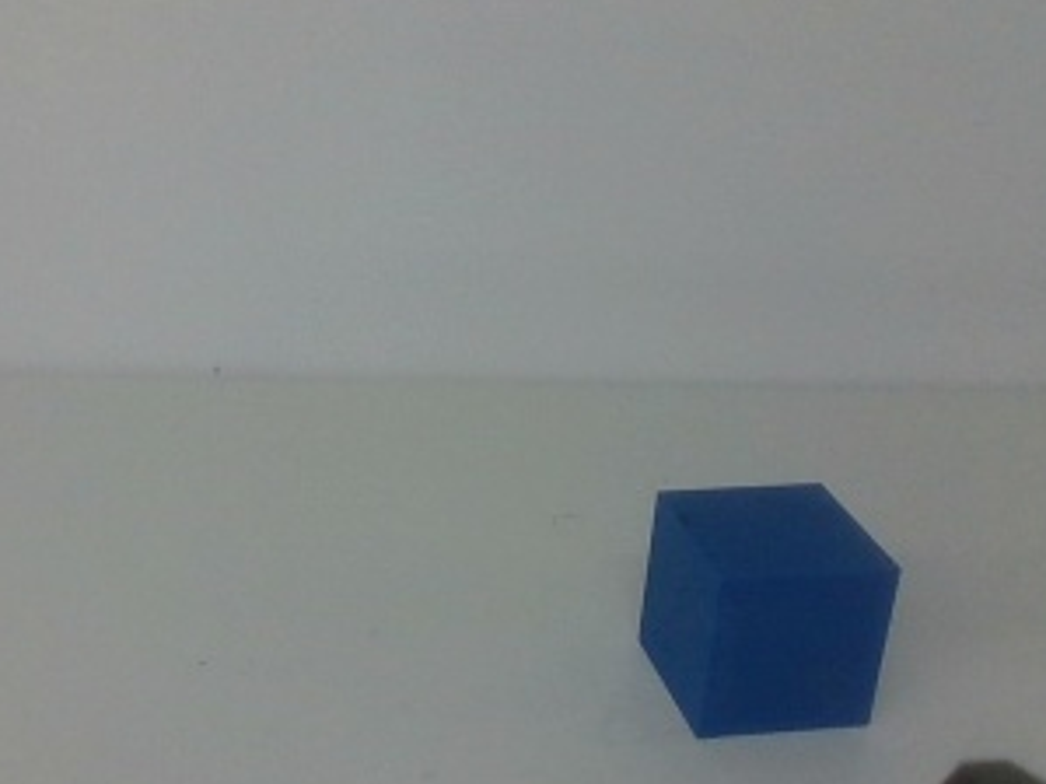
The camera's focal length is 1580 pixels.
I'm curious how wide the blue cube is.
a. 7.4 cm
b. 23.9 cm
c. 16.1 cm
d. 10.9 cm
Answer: a
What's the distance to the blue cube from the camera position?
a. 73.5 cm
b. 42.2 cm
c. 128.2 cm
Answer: b
